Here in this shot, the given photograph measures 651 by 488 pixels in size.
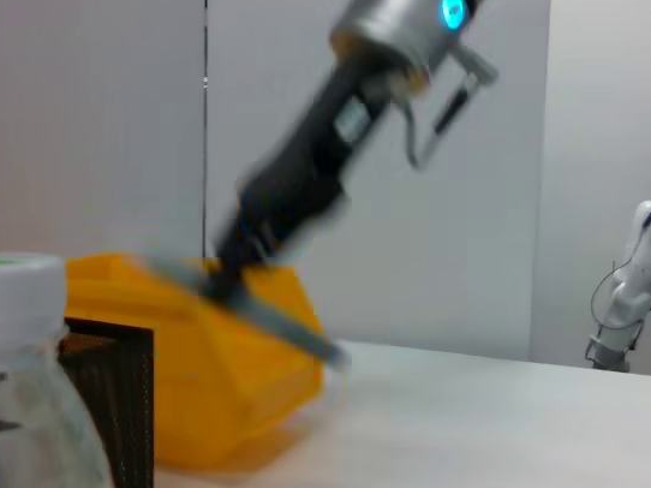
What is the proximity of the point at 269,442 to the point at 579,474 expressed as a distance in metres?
0.214

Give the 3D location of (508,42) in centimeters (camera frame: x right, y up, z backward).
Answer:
(19.7, 21.8, -80.1)

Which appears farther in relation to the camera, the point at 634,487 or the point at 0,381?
the point at 634,487

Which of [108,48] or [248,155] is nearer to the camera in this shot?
[108,48]

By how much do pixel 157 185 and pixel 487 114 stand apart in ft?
1.231

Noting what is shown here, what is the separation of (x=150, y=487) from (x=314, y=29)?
0.604m

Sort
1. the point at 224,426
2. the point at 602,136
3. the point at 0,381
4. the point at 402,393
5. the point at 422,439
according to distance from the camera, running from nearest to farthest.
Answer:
the point at 0,381 → the point at 224,426 → the point at 422,439 → the point at 402,393 → the point at 602,136

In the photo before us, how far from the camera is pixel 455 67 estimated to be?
0.819 metres

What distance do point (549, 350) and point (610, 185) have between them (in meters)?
0.591

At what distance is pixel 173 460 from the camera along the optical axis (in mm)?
490

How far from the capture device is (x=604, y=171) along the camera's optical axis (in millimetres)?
2451

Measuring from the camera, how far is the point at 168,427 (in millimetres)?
485

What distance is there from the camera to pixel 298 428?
0.571m

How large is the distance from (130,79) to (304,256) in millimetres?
290

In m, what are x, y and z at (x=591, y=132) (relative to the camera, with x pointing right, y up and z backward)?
(0.875, 0.367, -2.455)

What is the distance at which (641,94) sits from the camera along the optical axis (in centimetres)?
240.4

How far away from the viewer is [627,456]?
53.3 centimetres

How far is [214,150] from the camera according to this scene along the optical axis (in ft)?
3.001

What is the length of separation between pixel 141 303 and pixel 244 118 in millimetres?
468

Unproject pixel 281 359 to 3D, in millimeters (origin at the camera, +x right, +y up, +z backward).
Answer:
(-35, -91, -576)

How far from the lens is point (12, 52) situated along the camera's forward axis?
61.2cm

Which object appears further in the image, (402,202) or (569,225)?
(569,225)

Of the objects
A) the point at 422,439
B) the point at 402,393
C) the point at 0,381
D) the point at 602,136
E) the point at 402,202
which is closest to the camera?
the point at 0,381
